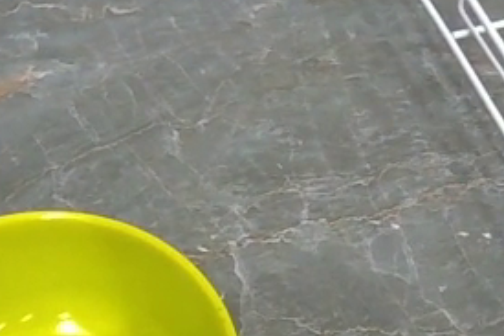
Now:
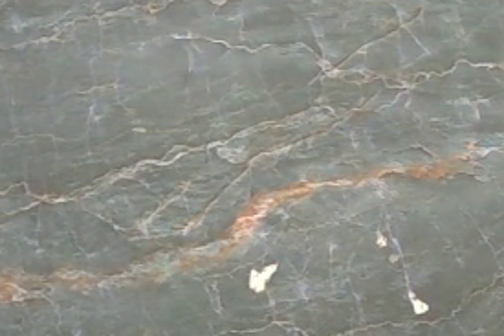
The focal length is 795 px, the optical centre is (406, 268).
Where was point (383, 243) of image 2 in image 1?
out of view
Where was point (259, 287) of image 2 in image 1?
out of view
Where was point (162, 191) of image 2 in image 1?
out of view
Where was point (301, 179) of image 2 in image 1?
out of view
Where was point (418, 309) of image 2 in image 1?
out of view
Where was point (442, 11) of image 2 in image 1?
out of view
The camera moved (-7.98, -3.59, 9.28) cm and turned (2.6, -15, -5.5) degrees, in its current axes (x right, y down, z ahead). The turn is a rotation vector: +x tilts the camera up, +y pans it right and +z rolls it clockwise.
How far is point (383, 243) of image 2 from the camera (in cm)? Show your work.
In image 1: out of view, so can't triangulate
Estimated depth ≈ 24.5 cm
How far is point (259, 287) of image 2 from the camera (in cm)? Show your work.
In image 1: out of view, so can't triangulate
Estimated depth ≈ 23.6 cm
